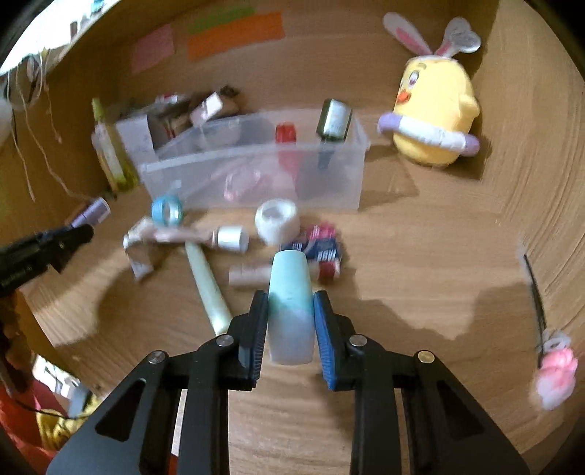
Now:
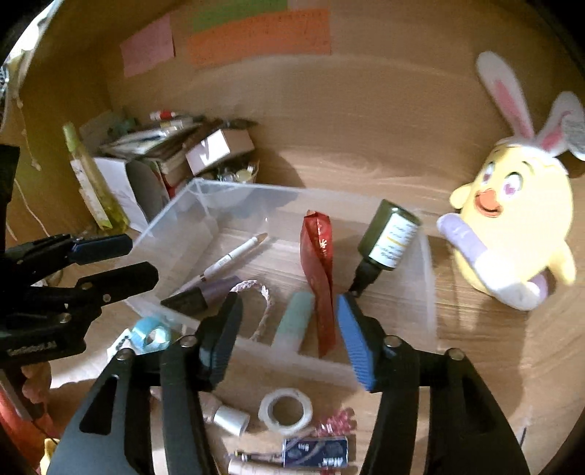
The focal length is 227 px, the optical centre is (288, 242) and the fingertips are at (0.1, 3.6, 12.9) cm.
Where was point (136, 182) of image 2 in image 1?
[153, 132]
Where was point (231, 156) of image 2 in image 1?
[223, 112]
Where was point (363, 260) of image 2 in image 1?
[321, 141]
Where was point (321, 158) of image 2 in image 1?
[288, 107]
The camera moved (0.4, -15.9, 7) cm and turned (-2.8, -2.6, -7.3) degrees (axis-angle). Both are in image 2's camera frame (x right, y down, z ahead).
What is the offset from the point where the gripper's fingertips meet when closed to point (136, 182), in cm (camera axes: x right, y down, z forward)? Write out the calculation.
In image 1: (153, 132)
Lens distortion: too large to triangulate
Depth ≈ 24.2 cm
Right of the camera ≈ -19.9 cm
Down from the camera ≈ -7.9 cm
From the fingertips = (right, down, depth) - fingertips = (-19.9, -7.9, 24.2) - (0.1, 3.6, 12.9) = (-20.0, -11.5, 11.3) cm
Between the fingers? no
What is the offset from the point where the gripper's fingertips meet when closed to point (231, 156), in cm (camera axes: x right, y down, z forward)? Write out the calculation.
In image 1: (223, 112)
Lens distortion: too large to triangulate
Depth ≈ 28.0 cm
Right of the camera ≈ -7.6 cm
Down from the camera ≈ -11.5 cm
From the fingertips = (right, down, depth) - fingertips = (-7.6, -11.5, 28.0) - (0.1, 3.6, 12.9) = (-7.7, -15.1, 15.1) cm
Between the fingers? no
